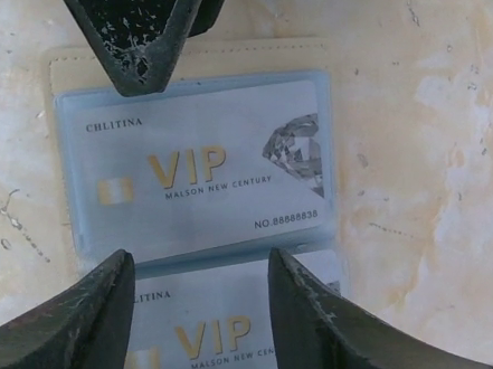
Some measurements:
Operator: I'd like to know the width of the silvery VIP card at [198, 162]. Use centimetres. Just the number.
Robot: 5.8
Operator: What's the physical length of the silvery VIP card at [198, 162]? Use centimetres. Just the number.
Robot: 9.3
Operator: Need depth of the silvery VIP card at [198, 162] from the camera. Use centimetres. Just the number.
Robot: 16.6
